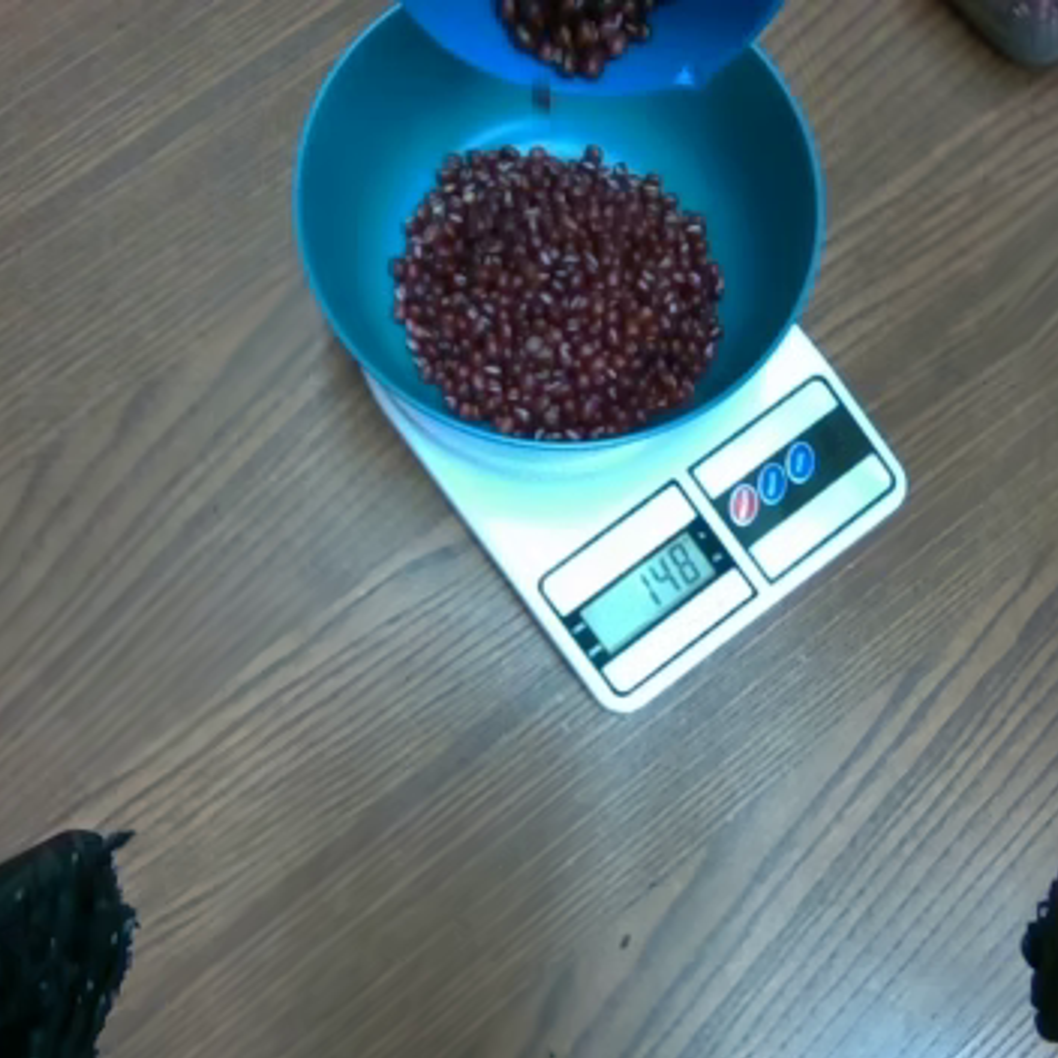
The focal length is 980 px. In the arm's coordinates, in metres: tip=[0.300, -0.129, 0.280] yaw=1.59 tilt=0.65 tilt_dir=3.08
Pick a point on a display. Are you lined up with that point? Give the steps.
Display: at (668, 575)
Spot straight below the gripper: (549, 770)
Gap right in the picture: about 0.043 m
Gap up in the picture: about 0.074 m
Picture right, in the arm's axes = (cos(yaw), sin(yaw)) = (cos(1.59), sin(1.59)) = (-0.019, 1.000)
Picture up, in the arm's axes = (-sin(yaw), cos(yaw)) = (-1.000, -0.019)
Move = gap right * picture right + gap up * picture up = 0.043 * (-0.019, 1.000) + 0.074 * (-1.000, -0.019) = (-0.075, 0.042) m
Target = tip + move = (0.300, -0.129) + (-0.075, 0.042) = (0.225, -0.087) m
Distance to move = sqrt((-0.075)^2 + 0.042^2) = 0.086 m
Lined up (within 0.02 m)? 0.086 >= 0.02, so no
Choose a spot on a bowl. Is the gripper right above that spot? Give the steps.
Bowl: at (407, 109)
Spot straight below the gripper: (549, 770)
Gap right in the picture: about -0.056 m
Gap up in the picture: about 0.228 m
Picture right, in the arm's axes = (cos(yaw), sin(yaw)) = (cos(1.59), sin(1.59)) = (-0.019, 1.000)
Picture up, in the arm's axes = (-sin(yaw), cos(yaw)) = (-1.000, -0.019)
Move = gap right * picture right + gap up * picture up = -0.056 * (-0.019, 1.000) + 0.228 * (-1.000, -0.019) = (-0.227, -0.060) m
Target = tip + move = (0.300, -0.129) + (-0.227, -0.060) = (0.073, -0.189) m
Distance to move = sqrt((-0.227)^2 + (-0.060)^2) = 0.235 m
Lined up (within 0.02 m)? 0.235 >= 0.02, so no
